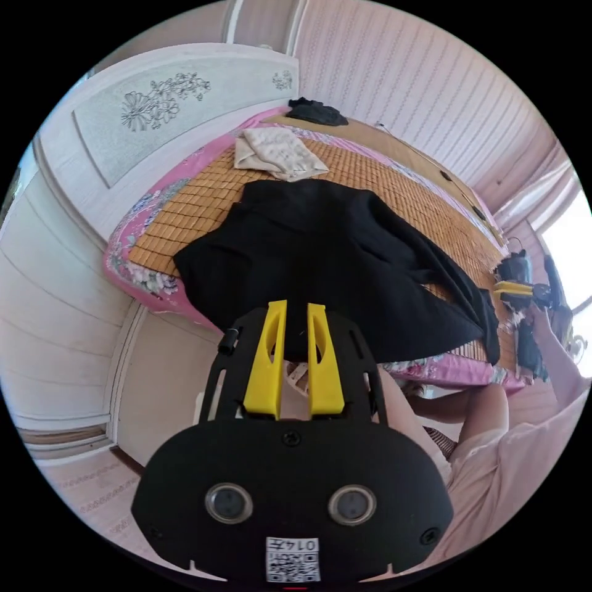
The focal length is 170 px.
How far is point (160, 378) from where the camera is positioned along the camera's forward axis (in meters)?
0.73

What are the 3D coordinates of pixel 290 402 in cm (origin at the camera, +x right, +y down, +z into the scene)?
(-3.8, 52.6, 81.9)

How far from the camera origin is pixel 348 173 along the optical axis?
2.012ft

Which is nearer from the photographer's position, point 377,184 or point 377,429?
point 377,429

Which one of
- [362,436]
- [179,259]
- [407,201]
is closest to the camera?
[362,436]

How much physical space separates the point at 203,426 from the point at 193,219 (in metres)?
0.53

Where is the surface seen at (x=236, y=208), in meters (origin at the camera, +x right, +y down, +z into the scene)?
(-0.167, -0.253, 0.415)

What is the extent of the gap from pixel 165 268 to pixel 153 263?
0.157 ft

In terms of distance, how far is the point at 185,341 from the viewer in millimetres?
818

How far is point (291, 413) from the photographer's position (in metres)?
0.80

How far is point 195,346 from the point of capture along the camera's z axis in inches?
32.37

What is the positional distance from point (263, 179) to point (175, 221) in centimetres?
32.5

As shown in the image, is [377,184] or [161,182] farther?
[377,184]

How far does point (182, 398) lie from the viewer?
71.8 centimetres

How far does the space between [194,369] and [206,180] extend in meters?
0.87

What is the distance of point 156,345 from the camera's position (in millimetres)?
780

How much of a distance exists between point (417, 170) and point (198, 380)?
1965 millimetres

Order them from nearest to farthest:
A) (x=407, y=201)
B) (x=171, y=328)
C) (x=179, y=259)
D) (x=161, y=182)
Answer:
1. (x=179, y=259)
2. (x=161, y=182)
3. (x=407, y=201)
4. (x=171, y=328)

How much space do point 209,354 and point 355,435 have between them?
947 mm

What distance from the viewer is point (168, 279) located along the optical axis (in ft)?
1.17

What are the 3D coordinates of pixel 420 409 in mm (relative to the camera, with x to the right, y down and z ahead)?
(702, 614, 731)

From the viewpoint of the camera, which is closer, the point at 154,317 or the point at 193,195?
the point at 193,195

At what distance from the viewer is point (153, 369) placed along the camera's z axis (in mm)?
734
